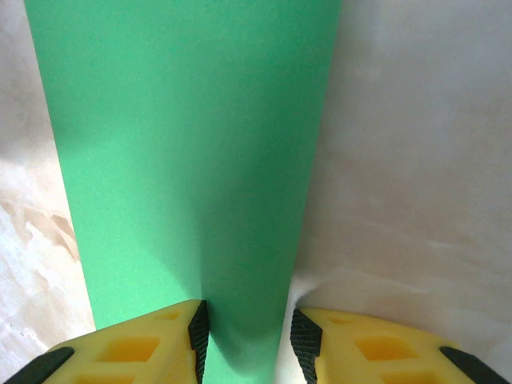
How much approach distance remains between the fingertips and the paper near <184, 160>? Reply in plain English.
Answer:
For the fingertips to be even with the paper near <184, 160>, the arm must advance 7 mm.
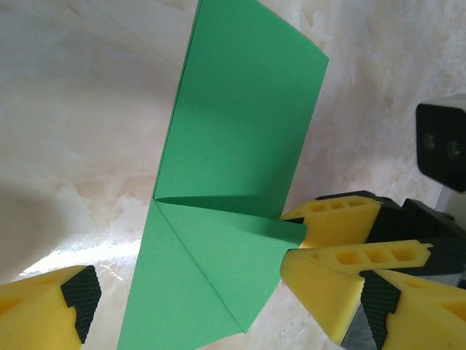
How much approach distance remains between the fingertips and the paper near <240, 124>? Reply in plain English.
Answer:
For the fingertips to be even with the paper near <240, 124>, the arm must advance 74 mm.
